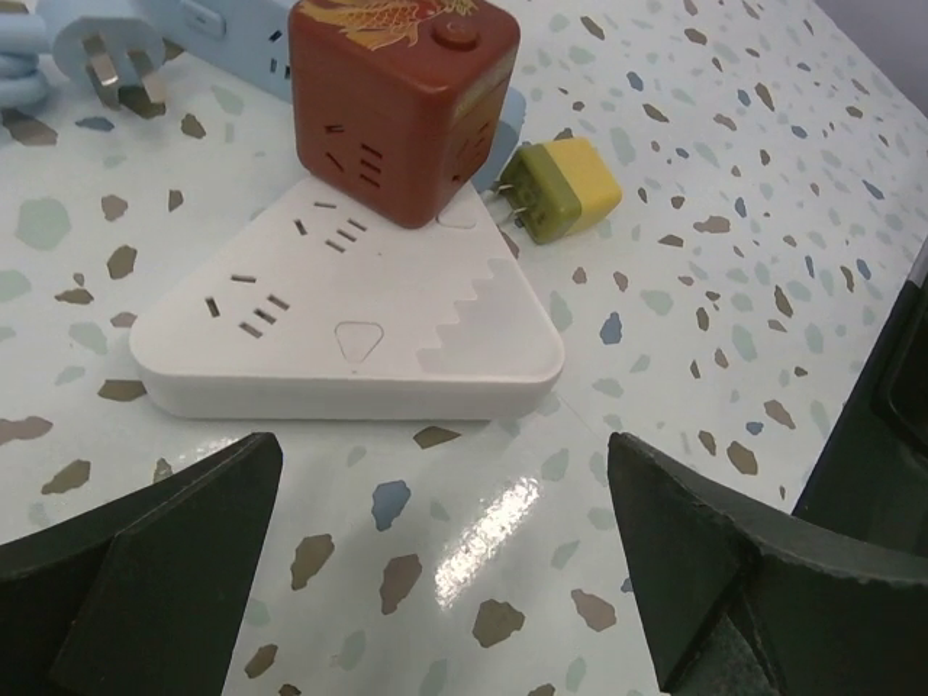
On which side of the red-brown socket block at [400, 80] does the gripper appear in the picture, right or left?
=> Right.
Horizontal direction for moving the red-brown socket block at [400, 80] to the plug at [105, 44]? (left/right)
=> Left.
